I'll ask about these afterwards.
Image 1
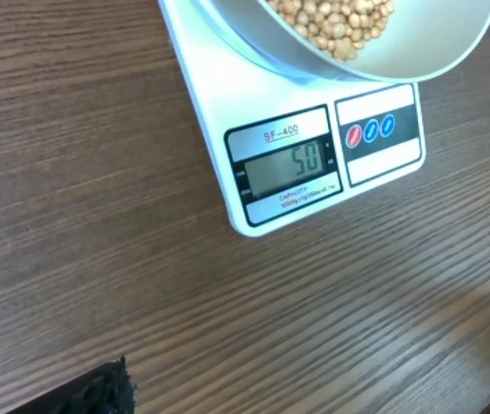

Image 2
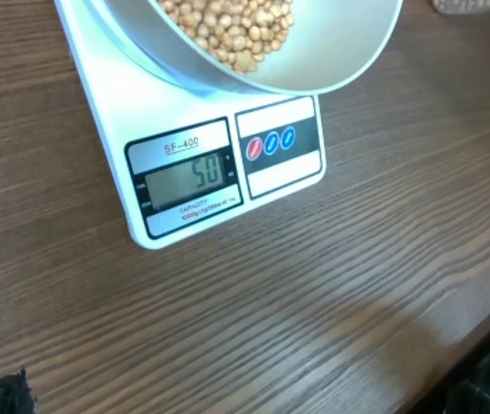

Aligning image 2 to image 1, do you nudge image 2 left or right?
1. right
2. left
1
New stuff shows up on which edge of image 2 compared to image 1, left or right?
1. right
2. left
1
